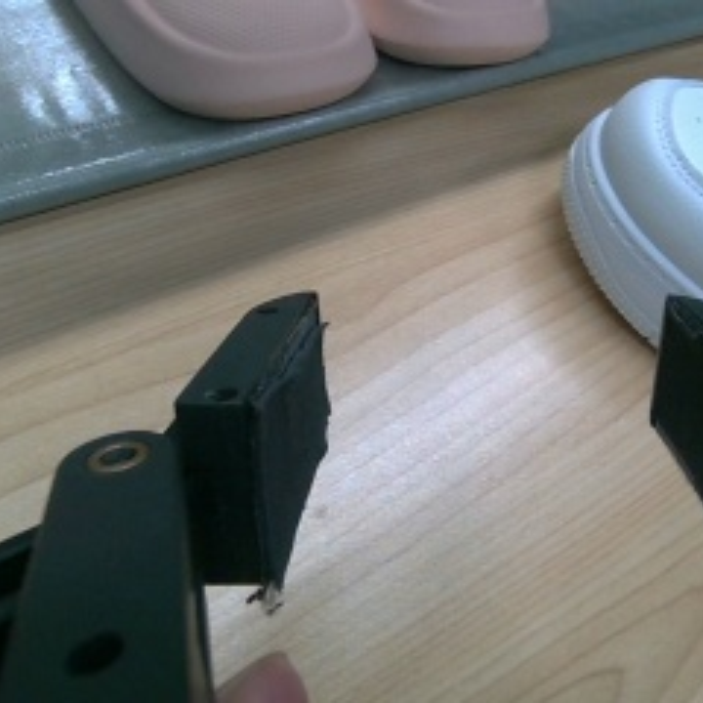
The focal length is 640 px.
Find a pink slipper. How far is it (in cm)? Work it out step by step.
Position in the image: (238, 60)
Endpoints: (118, 60), (376, 60)
Size in pixels = 376 − 118 = 258 px
Physical size ≈ 8.7 cm
Distance = focal length × physical size / size in pixels = 640 × 8.7 / 258 = 21.6 cm
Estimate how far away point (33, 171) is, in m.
0.192
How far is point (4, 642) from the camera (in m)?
0.065
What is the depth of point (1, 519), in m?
0.145
